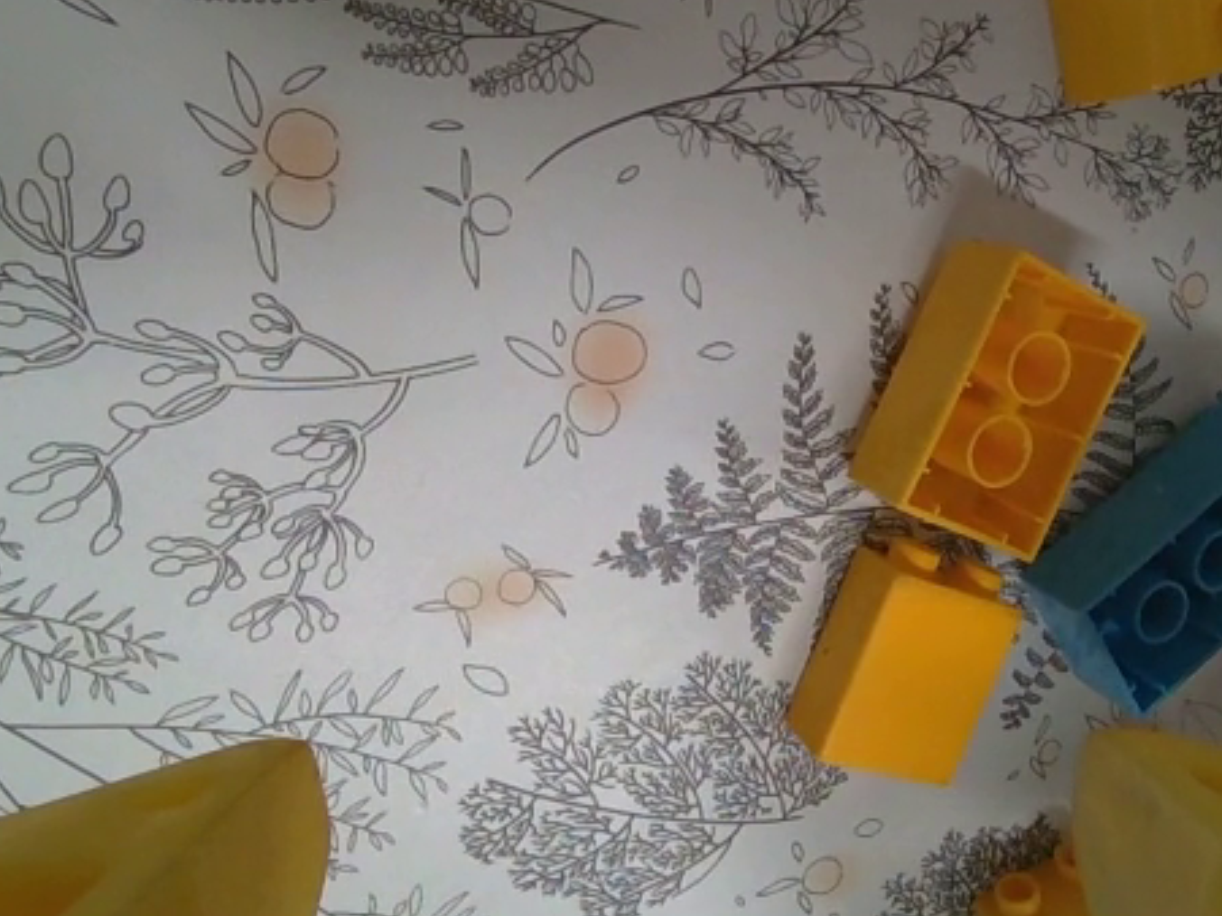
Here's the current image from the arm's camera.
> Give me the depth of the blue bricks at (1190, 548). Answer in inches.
8.1
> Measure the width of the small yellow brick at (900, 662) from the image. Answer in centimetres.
3.5
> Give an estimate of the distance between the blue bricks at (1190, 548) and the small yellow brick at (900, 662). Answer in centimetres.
6.3
